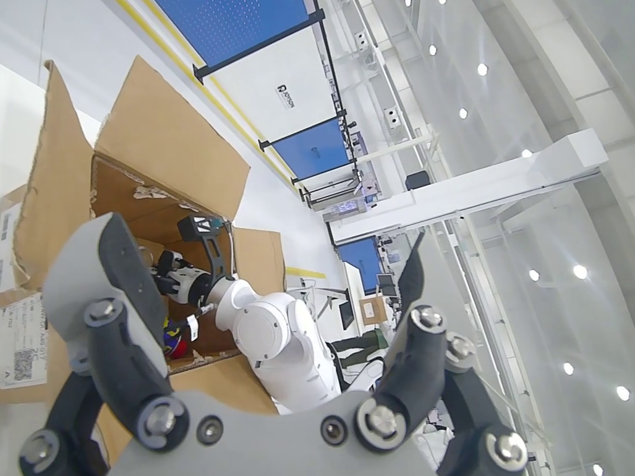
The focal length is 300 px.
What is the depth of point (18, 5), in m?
1.096
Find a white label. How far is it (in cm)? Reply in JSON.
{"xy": [15, 350], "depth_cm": 26.7}
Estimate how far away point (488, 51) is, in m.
6.613
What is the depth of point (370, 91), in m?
7.544
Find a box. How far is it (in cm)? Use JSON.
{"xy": [157, 164], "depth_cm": 38.3}
